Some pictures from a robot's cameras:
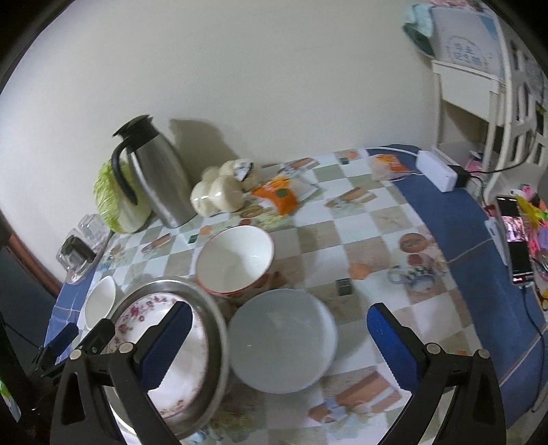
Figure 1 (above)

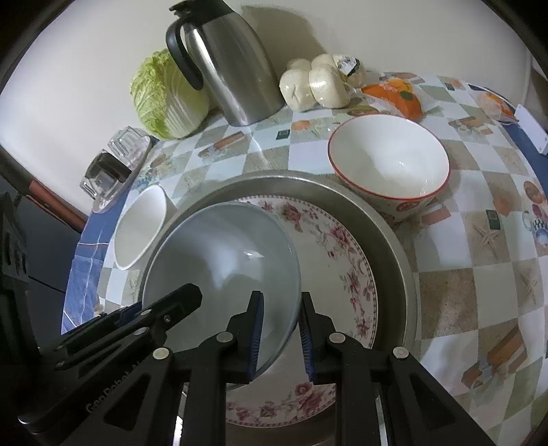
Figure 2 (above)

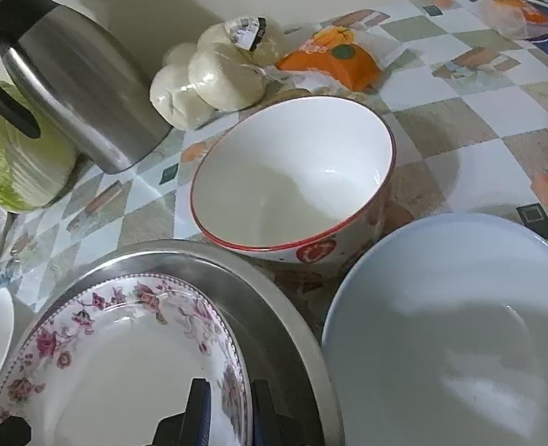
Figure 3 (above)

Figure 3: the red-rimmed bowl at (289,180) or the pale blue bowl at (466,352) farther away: The red-rimmed bowl.
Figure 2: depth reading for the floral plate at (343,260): 0.149 m.
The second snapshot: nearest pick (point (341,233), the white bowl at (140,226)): Point (341,233).
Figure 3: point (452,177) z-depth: 0.203 m.
